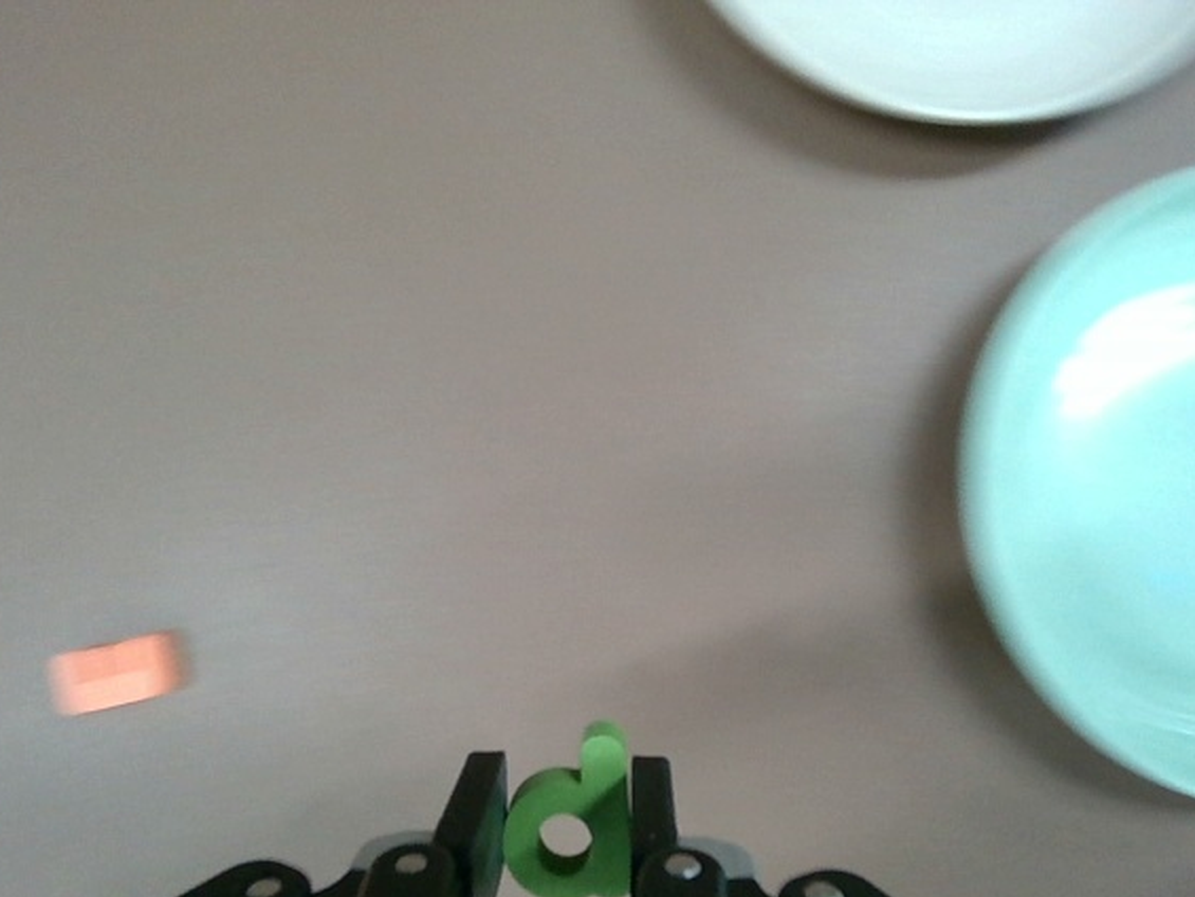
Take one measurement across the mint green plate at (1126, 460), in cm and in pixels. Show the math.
Real size ≈ 16.7 cm
Edges: (1124, 197), (1124, 762)
Apparent size = 762 - 197 = 565 px
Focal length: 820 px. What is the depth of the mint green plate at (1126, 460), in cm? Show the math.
Distance from the camera = focal length · real size / apparent size = 820 · 16.7 / 565 = 24.2 cm
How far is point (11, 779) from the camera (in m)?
0.26
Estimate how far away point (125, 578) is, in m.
0.27
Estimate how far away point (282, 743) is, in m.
0.27
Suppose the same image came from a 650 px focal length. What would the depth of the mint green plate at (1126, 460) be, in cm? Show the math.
Distance from the camera = focal length · real size / apparent size = 650 · 16.7 / 565 = 19.2 cm
